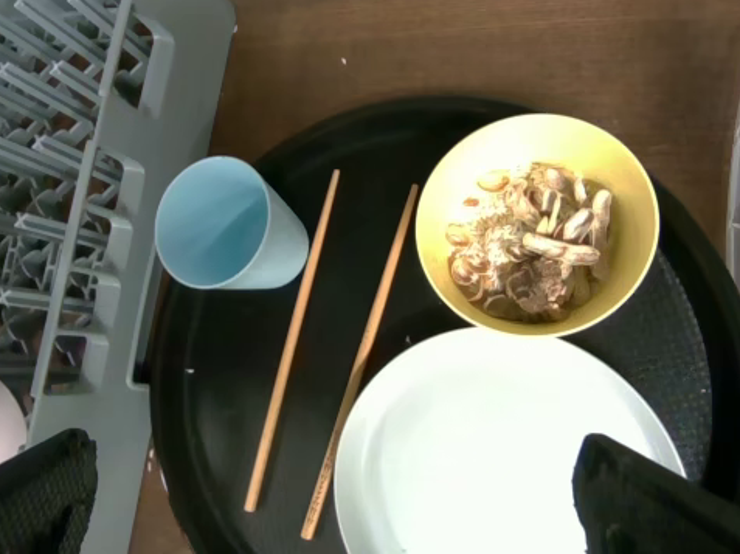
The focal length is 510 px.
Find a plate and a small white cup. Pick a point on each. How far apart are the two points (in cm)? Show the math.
Plate: at (480, 408), depth ≈ 29.9 cm
Small white cup: at (231, 241), depth ≈ 35.1 cm
Offset across the image ≈ 18.8 cm
Depth offset = 35.1 - 29.9 = 5.2 cm
Straight-line distance = √(offset across the image² + depth offset²) = √(18.8² + 5.2²) = 19.5 cm
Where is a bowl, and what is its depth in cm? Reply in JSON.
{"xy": [534, 137], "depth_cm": 28.2}
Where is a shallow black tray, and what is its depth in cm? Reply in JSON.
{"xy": [675, 339], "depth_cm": 27.1}
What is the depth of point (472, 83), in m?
0.339
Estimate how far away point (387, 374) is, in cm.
30.4
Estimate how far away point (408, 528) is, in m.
0.303
